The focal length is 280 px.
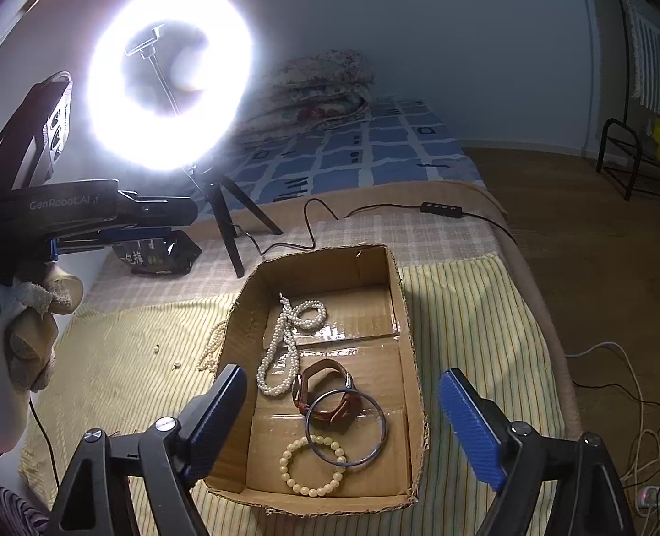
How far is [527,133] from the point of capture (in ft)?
4.16

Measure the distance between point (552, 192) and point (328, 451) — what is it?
138.4 cm

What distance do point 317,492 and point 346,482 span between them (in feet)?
0.09

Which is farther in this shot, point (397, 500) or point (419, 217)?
point (419, 217)

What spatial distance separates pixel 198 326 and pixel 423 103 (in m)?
1.36

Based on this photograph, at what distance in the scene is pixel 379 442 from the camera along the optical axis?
205mm

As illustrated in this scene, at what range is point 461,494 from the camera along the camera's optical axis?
158 mm

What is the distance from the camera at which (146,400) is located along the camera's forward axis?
0.30m

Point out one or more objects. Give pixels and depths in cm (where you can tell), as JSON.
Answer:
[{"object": "white pearl necklace", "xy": [283, 338]}, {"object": "tripod", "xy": [222, 222], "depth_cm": 42.4}, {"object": "shallow cardboard box", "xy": [404, 320], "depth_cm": 24.3}, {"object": "blue bangle", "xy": [376, 435]}, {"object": "brown watch", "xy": [302, 391], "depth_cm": 24.9}, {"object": "cream bead bracelet", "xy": [313, 464]}]

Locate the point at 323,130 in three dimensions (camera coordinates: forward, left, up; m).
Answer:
(1.034, 0.031, 0.553)

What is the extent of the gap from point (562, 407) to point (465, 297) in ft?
0.56

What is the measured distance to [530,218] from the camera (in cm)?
89.4

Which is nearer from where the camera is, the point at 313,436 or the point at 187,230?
the point at 313,436

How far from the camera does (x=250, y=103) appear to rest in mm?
972

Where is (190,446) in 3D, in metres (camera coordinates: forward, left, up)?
(0.062, 0.041, -0.050)

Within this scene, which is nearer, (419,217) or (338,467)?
(338,467)

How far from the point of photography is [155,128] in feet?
1.07

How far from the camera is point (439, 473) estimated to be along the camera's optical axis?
17.8 centimetres
